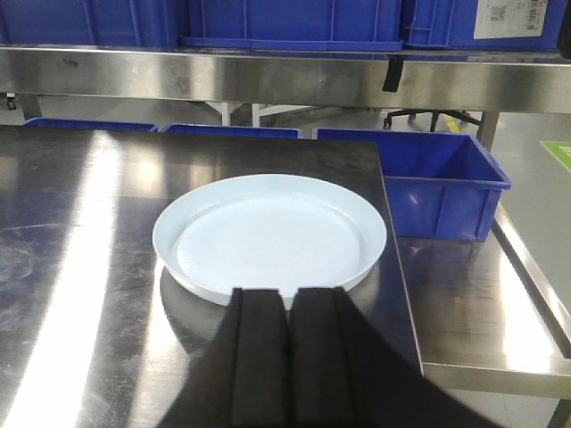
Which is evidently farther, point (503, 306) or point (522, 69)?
point (503, 306)

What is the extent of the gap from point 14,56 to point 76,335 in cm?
46.9

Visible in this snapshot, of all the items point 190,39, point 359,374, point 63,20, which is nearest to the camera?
point 359,374

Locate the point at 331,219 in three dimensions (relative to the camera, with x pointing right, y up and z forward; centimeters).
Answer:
(4.2, -2.0, 40.2)

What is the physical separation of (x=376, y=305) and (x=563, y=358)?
0.650 metres

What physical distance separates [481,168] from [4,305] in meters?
1.093

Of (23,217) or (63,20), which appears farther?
(63,20)

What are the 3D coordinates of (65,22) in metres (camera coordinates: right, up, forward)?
(-0.311, 0.249, 0.628)

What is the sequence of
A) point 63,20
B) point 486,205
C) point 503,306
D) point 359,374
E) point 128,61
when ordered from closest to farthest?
point 359,374, point 128,61, point 63,20, point 503,306, point 486,205

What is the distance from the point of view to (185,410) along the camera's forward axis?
0.238ft

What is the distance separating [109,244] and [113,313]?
8.7 cm

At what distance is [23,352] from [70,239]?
12.5 cm

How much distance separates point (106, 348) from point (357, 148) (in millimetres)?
381

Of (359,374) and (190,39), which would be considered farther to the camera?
(190,39)

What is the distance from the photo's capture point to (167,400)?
9.56 inches

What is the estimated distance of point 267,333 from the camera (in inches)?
3.62

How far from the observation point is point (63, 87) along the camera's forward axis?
597mm

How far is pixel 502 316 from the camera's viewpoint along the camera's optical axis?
866 millimetres

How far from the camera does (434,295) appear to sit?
36.58 inches

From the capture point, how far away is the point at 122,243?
1.212ft

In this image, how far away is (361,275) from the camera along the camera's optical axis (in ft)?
1.007

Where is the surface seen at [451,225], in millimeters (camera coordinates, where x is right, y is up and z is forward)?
(412, -67, 1101)

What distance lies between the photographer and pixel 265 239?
375 millimetres
